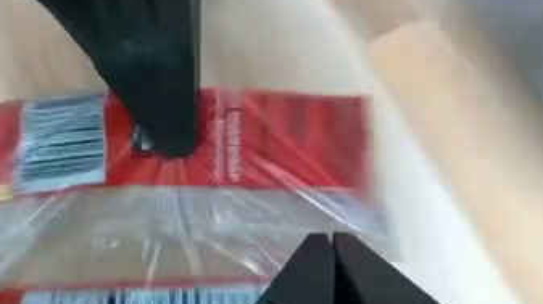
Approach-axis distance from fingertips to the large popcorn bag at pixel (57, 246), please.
4.8cm
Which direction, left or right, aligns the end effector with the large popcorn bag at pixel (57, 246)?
Left
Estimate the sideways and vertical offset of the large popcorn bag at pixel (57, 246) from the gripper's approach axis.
7.9cm left / 2.5cm down
